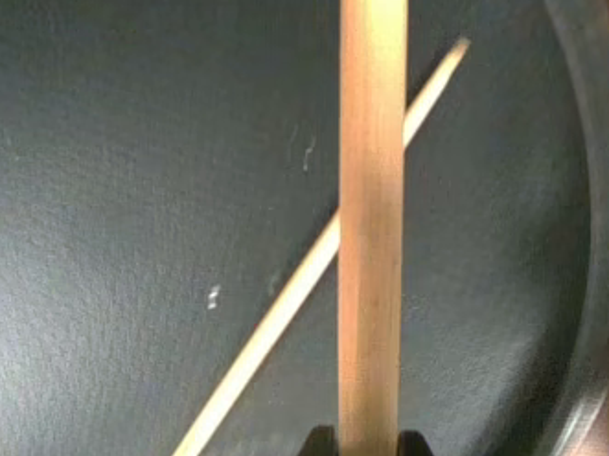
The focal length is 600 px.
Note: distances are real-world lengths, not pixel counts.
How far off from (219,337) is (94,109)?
0.092m

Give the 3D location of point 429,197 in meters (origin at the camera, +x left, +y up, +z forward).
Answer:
(-0.042, 0.010, 0.197)

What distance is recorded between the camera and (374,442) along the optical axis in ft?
0.257

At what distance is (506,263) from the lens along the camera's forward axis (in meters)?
0.195

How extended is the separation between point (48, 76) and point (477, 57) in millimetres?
146

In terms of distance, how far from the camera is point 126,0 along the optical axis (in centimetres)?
20.5

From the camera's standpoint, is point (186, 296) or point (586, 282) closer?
point (586, 282)

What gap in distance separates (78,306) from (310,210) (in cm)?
9.8

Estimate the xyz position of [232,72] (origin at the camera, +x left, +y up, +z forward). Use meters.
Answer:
(0.023, 0.051, 0.203)

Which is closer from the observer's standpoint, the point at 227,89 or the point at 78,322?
the point at 227,89

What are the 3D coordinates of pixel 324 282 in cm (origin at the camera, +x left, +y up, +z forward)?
(-0.8, -1.9, 21.1)

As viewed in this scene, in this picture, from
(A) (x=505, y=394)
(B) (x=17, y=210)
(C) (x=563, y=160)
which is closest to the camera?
(C) (x=563, y=160)

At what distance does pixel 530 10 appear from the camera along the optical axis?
0.178 m

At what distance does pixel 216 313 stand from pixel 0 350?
92 millimetres

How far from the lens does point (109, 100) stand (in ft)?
0.702

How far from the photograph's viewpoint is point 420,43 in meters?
0.187

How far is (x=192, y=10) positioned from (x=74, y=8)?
4.1cm

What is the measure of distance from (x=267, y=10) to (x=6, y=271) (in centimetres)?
14.0

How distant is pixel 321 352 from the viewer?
21.8cm

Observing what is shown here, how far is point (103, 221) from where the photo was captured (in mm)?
225

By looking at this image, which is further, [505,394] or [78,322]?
[78,322]

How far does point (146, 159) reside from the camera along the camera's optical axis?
0.709 ft

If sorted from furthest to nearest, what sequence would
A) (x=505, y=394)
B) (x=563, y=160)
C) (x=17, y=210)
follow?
(x=17, y=210), (x=505, y=394), (x=563, y=160)
